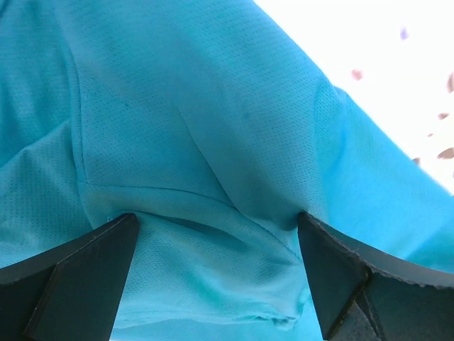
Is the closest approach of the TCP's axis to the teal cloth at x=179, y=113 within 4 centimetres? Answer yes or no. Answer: No.
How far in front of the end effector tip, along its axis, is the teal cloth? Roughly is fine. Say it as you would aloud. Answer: Two centimetres.
